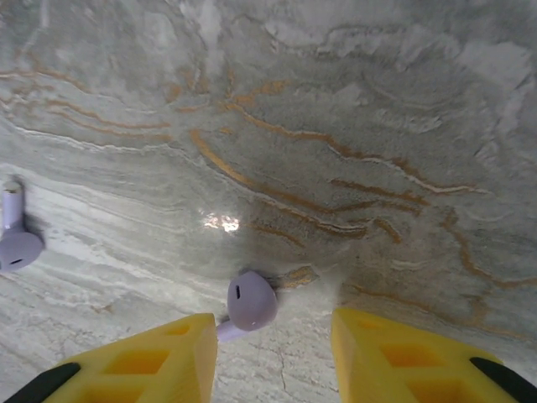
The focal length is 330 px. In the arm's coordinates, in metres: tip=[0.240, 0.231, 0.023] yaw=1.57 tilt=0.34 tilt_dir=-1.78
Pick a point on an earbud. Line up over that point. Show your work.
Earbud: at (21, 247)
Spot straight below the gripper: (277, 318)
Error right in the picture ≈ -0.097 m
Error up in the picture ≈ 0.009 m
Picture right, in the arm's axes = (cos(yaw), sin(yaw)) = (cos(1.57), sin(1.57)) = (0.001, 1.000)
Picture up, in the arm's axes = (-sin(yaw), cos(yaw)) = (-1.000, 0.001)
Move = error right × picture right + error up × picture up = -0.097 × (0.001, 1.000) + 0.009 × (-1.000, 0.001) = (-0.009, -0.097) m
Goal = tip + move = (0.240, 0.231) + (-0.009, -0.097) = (0.231, 0.134) m
Length of the move = √((-0.009)² + (-0.097)²) = 0.097 m
Lined up before the move (within 0.02 m)? 0.097 ≥ 0.02, so no
